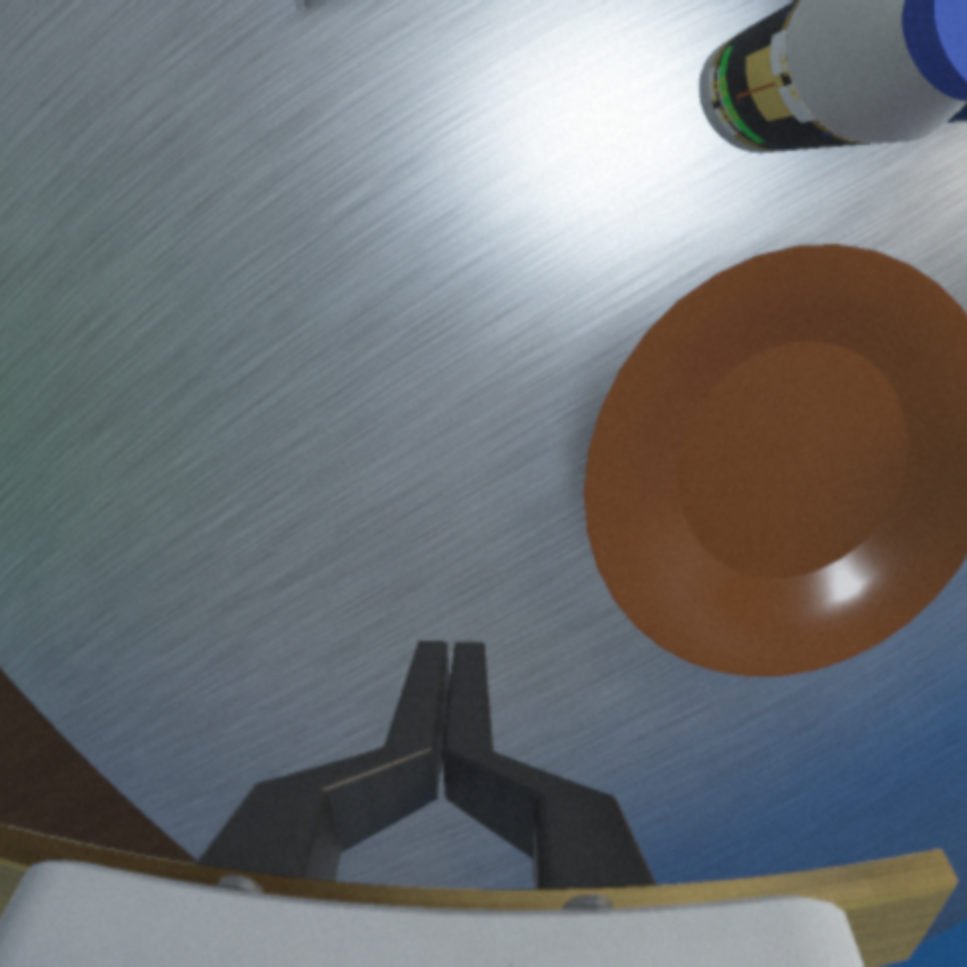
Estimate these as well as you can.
For the jaws to reach the bottle, they need to travel 8.9cm to the right, 10.4cm up and 6.6cm forward.
The sideways correction needed to align the end effector with the plate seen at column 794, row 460 is 12.5cm to the right.
Along where the gripper points, the separation between its tips and the plate is 17.9cm.
The TCP reaches pixel column 186, row 186 after a tool-frame translation of 11.5cm to the left, 7.9cm up and 17.7cm forward.
Only counting the approach direction, pixel column 698, row 349 is forward of the fingertip plane by 16.9cm.
Before approaching pixel column 698, row 349, the arm must first move 7.7cm to the right and 1.3cm up.
